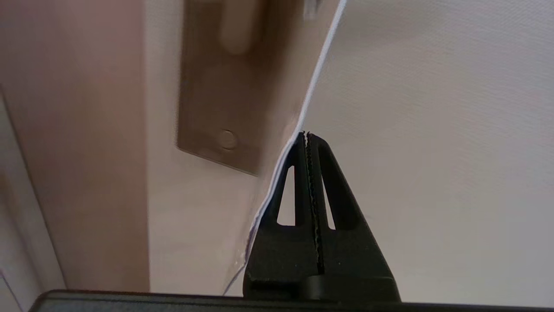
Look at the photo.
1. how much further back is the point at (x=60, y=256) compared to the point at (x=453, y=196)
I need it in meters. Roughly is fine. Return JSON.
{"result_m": 0.48}
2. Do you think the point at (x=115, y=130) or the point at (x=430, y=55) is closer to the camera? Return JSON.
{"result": "point at (x=430, y=55)"}
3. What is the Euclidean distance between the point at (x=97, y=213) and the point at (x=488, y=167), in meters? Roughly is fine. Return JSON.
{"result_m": 0.55}
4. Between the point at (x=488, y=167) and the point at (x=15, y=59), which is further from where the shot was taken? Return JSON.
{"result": "point at (x=15, y=59)"}
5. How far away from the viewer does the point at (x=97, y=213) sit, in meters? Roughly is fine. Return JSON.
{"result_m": 0.48}
